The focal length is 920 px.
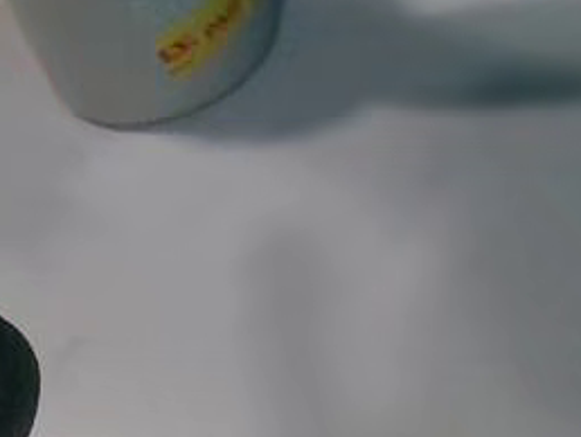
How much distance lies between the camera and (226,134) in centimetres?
25.2

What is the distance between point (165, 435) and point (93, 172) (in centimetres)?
8.5

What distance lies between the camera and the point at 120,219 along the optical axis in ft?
0.780

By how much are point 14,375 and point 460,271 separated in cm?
13.8

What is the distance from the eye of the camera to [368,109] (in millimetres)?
248

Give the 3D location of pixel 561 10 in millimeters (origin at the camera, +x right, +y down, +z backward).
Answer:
(74, -57, -263)

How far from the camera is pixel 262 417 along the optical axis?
0.196 meters

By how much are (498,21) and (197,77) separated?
0.085 meters

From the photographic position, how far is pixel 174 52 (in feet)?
0.844

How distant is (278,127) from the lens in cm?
25.0

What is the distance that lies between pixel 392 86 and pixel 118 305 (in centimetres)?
9.4

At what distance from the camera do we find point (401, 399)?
19.3 cm

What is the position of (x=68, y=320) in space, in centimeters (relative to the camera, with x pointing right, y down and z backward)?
(-5.4, 2.5, -22.0)

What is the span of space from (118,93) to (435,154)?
0.303ft

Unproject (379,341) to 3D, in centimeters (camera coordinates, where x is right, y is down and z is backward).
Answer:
(1.9, 2.7, -20.4)

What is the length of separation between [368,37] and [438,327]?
0.098 m

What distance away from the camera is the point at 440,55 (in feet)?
0.843

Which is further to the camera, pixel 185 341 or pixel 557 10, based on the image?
pixel 557 10

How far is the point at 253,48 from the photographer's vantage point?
274mm
